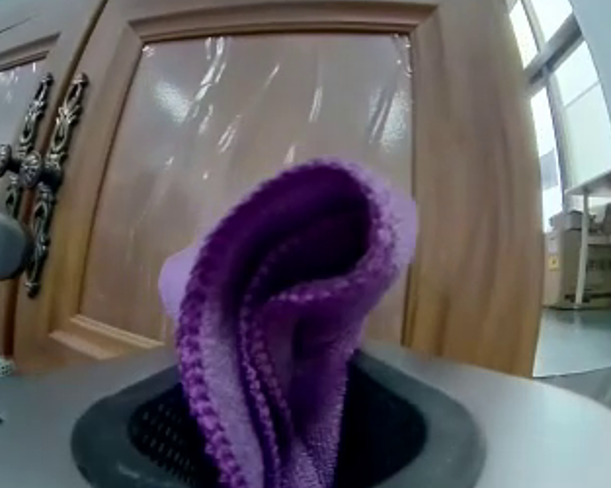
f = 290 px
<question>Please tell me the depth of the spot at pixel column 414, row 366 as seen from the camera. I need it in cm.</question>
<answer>About 8.5cm from the camera.</answer>
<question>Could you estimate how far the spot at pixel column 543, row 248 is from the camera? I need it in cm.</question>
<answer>Its depth is about 11.7cm.</answer>
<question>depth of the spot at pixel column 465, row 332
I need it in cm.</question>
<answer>It's about 12.0cm away.</answer>
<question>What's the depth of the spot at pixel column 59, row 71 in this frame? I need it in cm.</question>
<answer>About 14.8cm.</answer>
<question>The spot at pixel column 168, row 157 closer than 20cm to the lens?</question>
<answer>yes</answer>
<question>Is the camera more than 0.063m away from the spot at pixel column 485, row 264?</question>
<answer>yes</answer>
